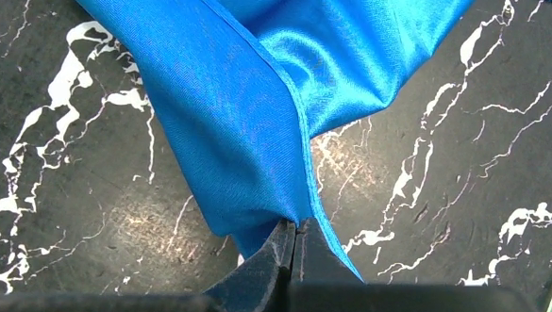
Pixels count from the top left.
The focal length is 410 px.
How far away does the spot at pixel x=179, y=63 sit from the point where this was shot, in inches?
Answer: 7.6
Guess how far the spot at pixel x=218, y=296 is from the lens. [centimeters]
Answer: 7.8
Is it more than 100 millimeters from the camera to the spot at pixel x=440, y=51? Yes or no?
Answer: Yes
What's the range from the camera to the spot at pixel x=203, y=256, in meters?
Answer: 0.240
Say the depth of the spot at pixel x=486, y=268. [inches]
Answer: 10.4
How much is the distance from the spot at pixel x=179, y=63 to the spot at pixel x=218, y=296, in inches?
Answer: 5.5
